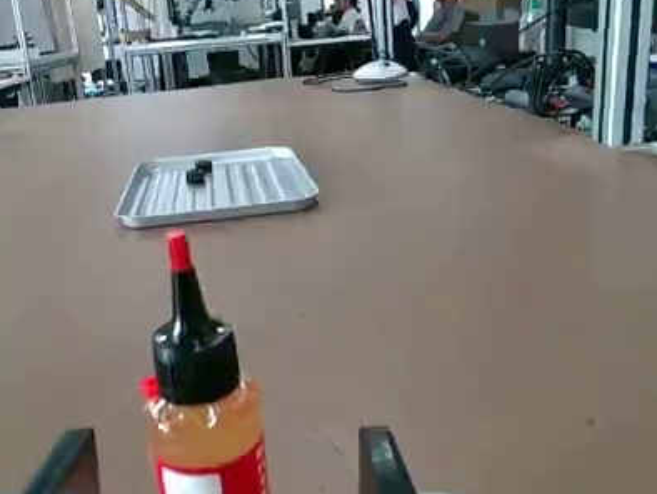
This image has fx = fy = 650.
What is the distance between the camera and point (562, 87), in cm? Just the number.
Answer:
115.7
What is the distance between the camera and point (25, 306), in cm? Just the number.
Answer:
44.1
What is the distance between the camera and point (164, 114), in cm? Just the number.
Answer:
131.0
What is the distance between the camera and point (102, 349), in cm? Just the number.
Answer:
37.6
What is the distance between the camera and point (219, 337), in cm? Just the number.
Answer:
16.5
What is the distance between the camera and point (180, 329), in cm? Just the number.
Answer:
16.2
